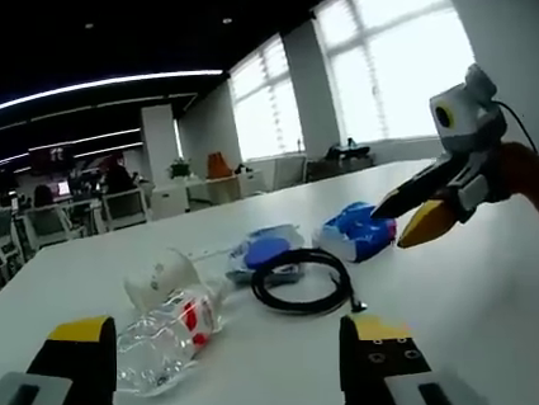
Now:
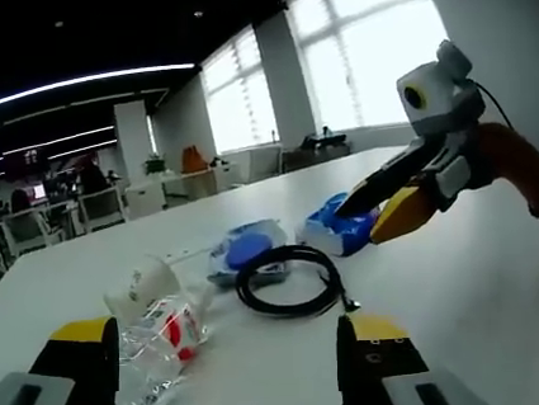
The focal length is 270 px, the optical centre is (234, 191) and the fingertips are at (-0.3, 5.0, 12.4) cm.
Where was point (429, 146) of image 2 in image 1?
[454, 162]
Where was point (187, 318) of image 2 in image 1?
[204, 307]
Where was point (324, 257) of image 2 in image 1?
[337, 261]
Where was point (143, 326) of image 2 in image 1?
[163, 311]
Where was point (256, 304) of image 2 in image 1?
[270, 300]
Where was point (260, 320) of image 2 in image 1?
[273, 315]
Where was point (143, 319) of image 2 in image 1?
[164, 304]
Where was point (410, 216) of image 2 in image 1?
[433, 226]
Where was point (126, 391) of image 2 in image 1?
[141, 368]
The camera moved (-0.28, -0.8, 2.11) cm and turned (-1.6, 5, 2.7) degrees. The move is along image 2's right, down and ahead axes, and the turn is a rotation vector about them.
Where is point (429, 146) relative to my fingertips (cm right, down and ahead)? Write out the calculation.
In image 1: (454, 162)
Lens distortion: too large to triangulate
Depth ~ 20.9 cm
Right of the camera ~ 18.9 cm
Down from the camera ~ -4.4 cm
Offset = (right, down, depth) - fingertips = (18.9, -4.4, 20.9) - (-0.3, 5.0, 12.4) = (19.2, -9.4, 8.5) cm
Would closing now pinch that exact spot? no
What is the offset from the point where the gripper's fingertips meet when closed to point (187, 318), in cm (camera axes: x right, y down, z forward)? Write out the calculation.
In image 1: (204, 307)
Lens distortion: too large to triangulate
Depth ~ 22.9 cm
Right of the camera ~ -4.4 cm
Down from the camera ~ 11.8 cm
Offset = (right, down, depth) - fingertips = (-4.4, 11.8, 22.9) - (-0.3, 5.0, 12.4) = (-4.1, 6.8, 10.5) cm
Would closing now pinch that exact spot? no
